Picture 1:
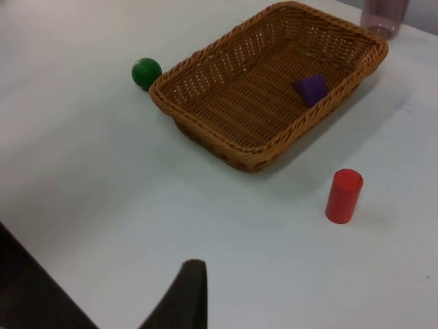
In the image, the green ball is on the left.
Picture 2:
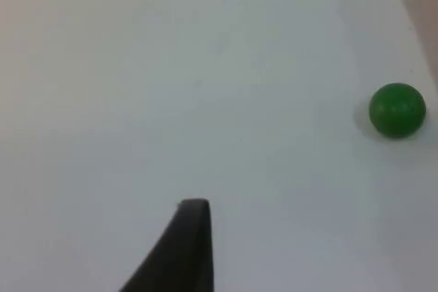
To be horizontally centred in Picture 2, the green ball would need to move left.
